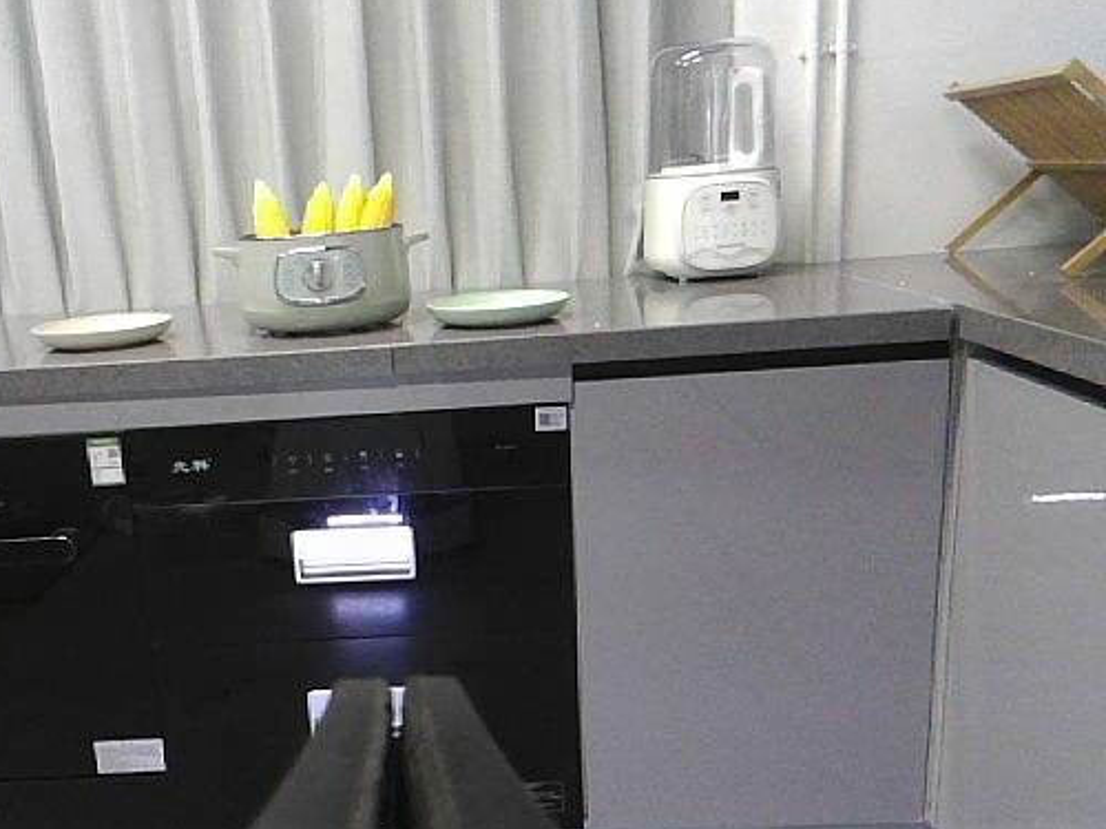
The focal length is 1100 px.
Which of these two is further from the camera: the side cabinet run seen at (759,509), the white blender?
The white blender, it's more distant.
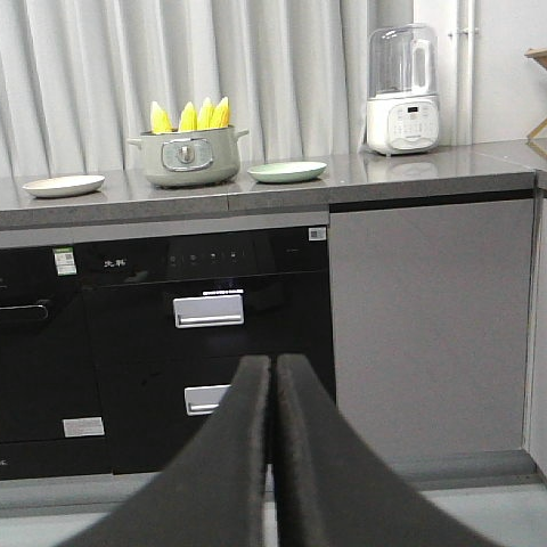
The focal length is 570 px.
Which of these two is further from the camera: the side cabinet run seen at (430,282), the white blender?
The white blender, it's more distant.
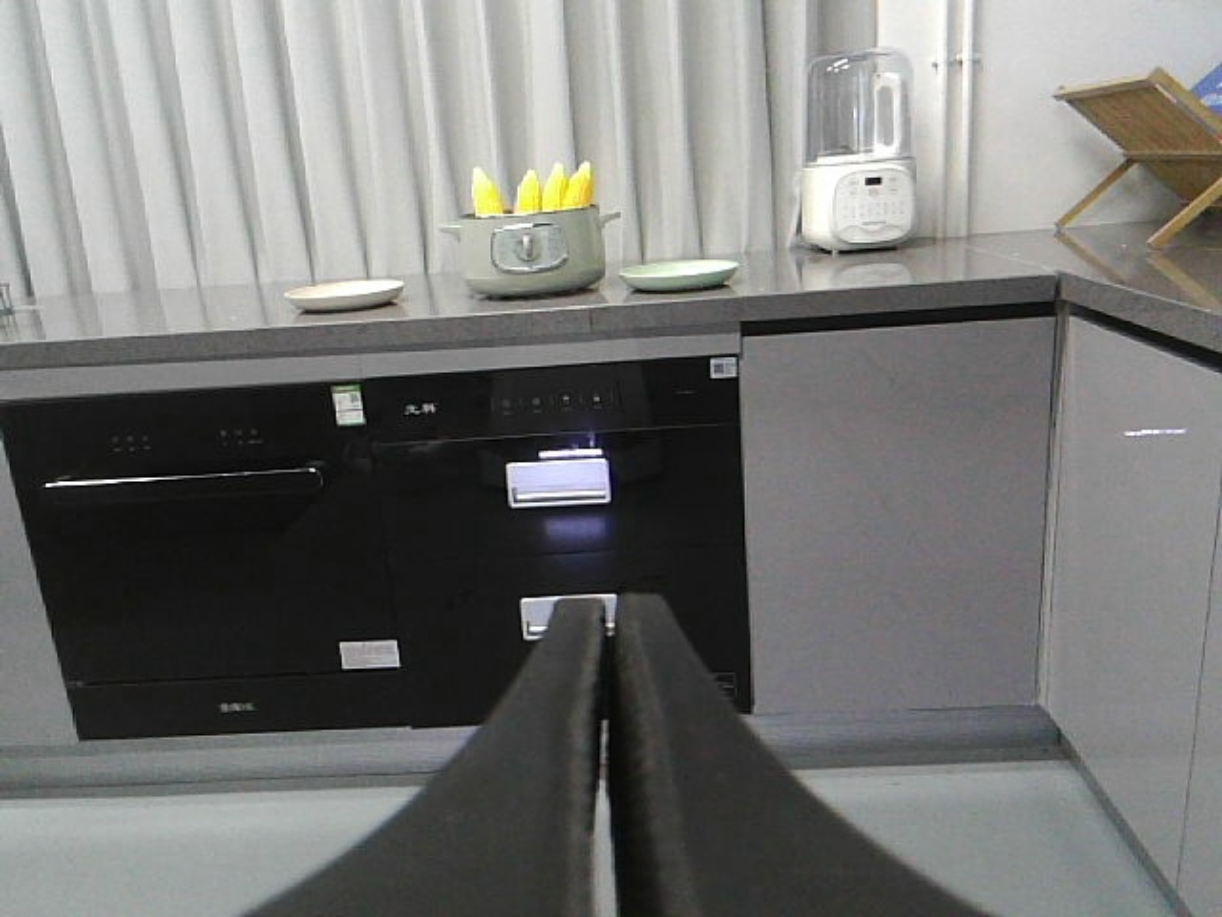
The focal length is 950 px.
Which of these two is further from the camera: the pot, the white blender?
The white blender, it's more distant.
